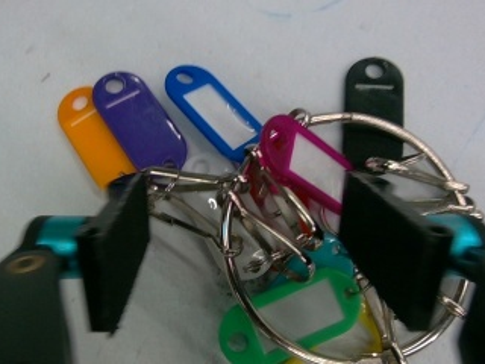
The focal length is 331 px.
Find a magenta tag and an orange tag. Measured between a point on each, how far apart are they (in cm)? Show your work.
Magenta tag: pixel (302, 161), depth ≈ 10.6 cm
Orange tag: pixel (87, 145), depth ≈ 12.3 cm
Offset in the image plane ≈ 7.6 cm
Depth offset = 12.3 − 10.6 = 1.7 cm
Total distance = √(offset in the image plane² + depth offset²) = √(7.6² + 1.7²) = 7.8 cm
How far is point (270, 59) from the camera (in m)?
0.134
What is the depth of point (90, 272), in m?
0.063
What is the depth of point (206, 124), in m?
0.119
